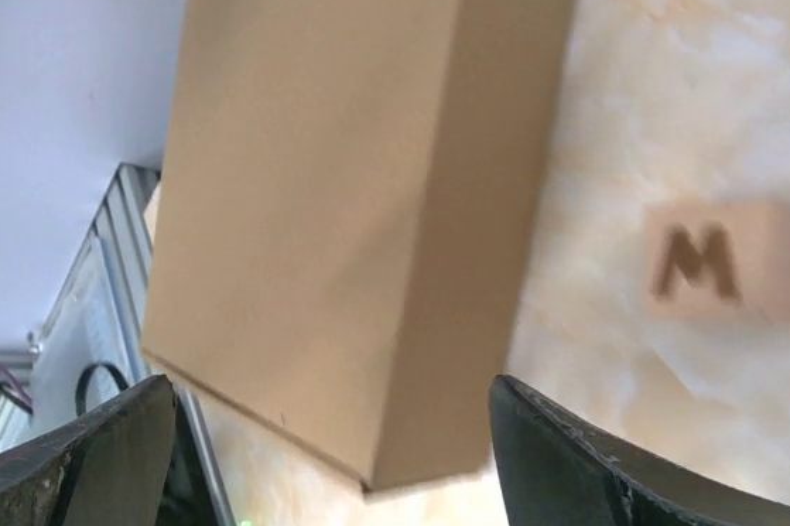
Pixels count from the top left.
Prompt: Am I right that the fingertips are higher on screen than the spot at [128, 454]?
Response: Yes.

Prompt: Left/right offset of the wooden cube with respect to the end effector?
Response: I'd say 9.3 centimeters to the right.

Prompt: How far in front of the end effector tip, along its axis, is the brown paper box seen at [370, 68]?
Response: I'd say 10.3 centimeters.

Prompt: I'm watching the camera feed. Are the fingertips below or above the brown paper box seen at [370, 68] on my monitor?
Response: In the photo, the fingertips are below the brown paper box seen at [370, 68].

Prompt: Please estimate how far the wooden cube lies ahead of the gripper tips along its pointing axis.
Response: Around 2.1 centimeters forward.

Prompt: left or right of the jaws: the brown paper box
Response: Should be right.

